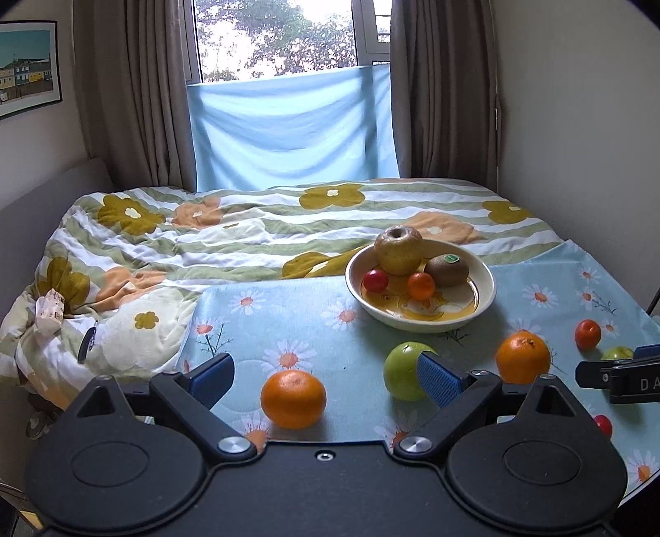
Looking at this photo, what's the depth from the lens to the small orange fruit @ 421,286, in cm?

36.4 centimetres

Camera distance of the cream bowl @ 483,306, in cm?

32.3 centimetres

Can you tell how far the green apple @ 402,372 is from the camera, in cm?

25.4 centimetres

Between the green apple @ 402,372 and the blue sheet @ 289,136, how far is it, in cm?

154.7 centimetres

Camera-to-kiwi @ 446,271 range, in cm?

38.2 centimetres

